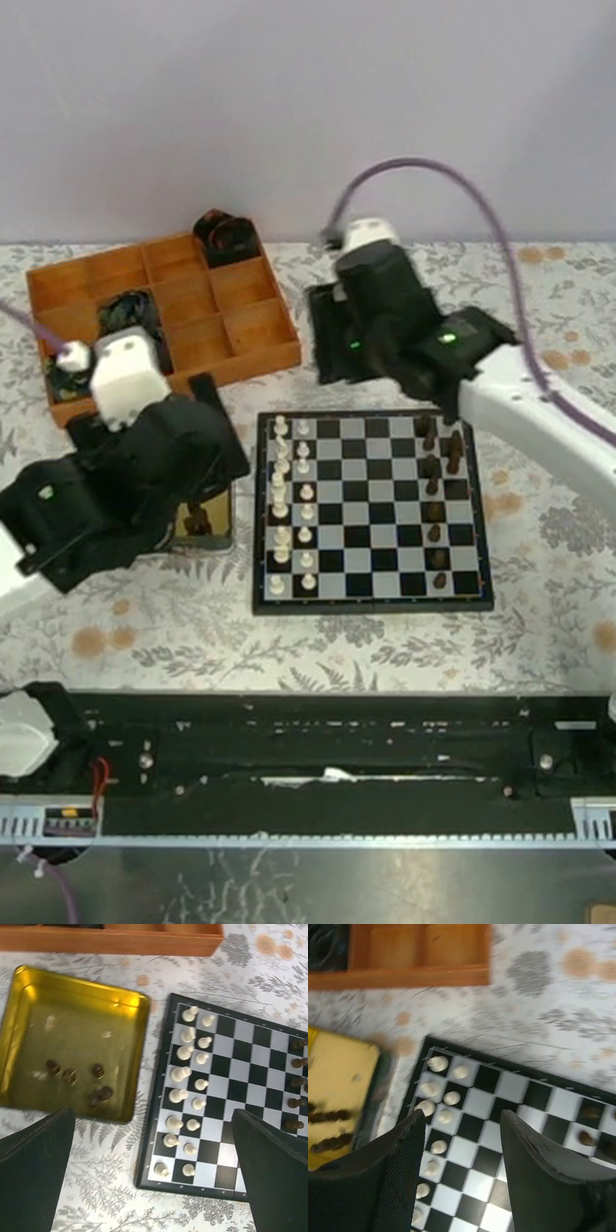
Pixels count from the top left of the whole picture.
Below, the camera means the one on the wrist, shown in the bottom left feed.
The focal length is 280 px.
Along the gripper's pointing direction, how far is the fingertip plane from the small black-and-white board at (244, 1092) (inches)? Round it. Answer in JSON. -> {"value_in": 7}
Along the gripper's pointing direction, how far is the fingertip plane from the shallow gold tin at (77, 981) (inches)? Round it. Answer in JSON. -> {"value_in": 9}
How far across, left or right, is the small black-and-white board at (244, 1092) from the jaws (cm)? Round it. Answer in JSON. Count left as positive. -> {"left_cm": -13}
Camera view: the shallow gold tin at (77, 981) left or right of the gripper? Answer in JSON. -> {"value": "left"}
